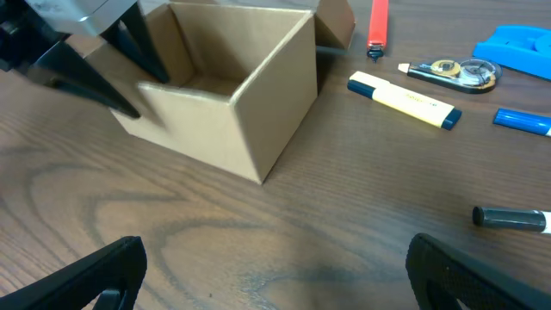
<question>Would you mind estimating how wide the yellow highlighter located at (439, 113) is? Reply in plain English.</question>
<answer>2.4 cm or so.</answer>
